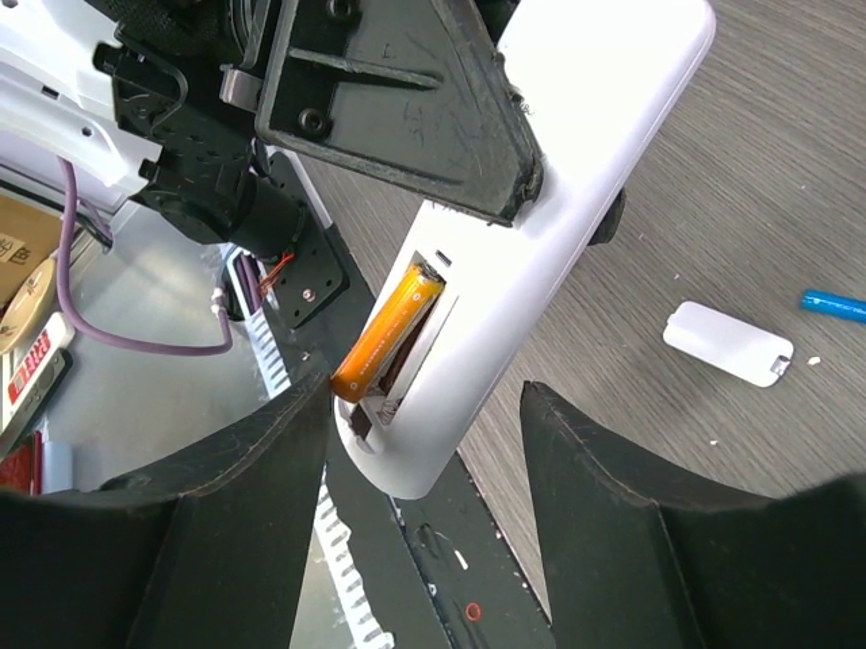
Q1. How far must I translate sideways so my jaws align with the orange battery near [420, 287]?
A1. The left/right gap between the gripper fingers and the orange battery near [420, 287] measures 1 millimeter left.

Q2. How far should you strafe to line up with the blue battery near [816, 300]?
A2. The horizontal offset in the image from the tool tip to the blue battery near [816, 300] is 188 millimeters right.

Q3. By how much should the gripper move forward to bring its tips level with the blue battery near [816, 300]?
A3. The forward distance from the fingertips along the tool axis to the blue battery near [816, 300] is 91 millimeters.

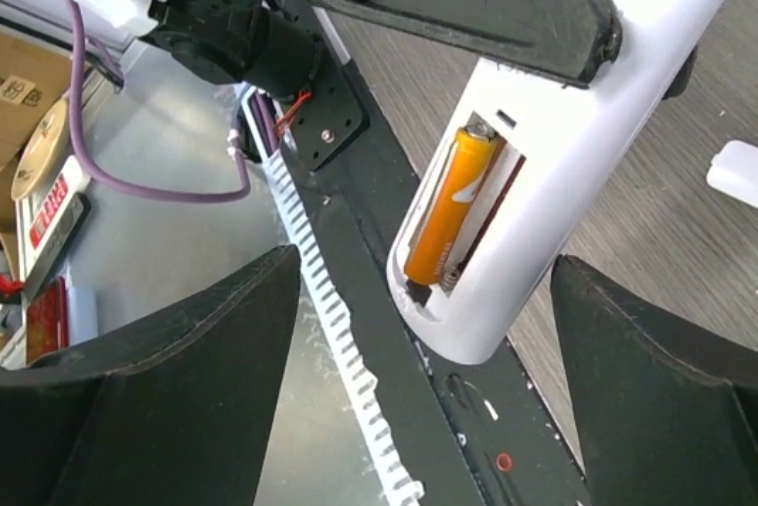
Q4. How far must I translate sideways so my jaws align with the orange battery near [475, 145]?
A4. The left/right gap between the gripper fingers and the orange battery measures 12 millimeters right.

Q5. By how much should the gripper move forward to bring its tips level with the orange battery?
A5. The forward distance from the fingertips along the tool axis to the orange battery is 12 millimeters.

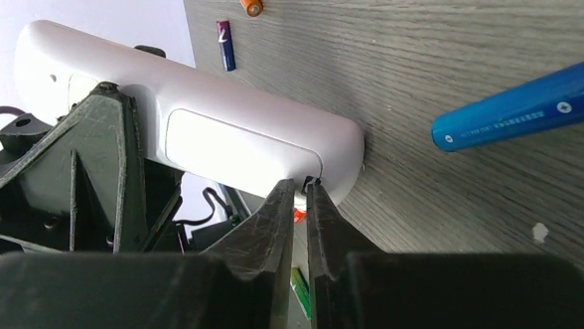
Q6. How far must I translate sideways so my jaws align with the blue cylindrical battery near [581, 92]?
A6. The left/right gap between the gripper fingers and the blue cylindrical battery near [581, 92] measures 48 millimeters right.

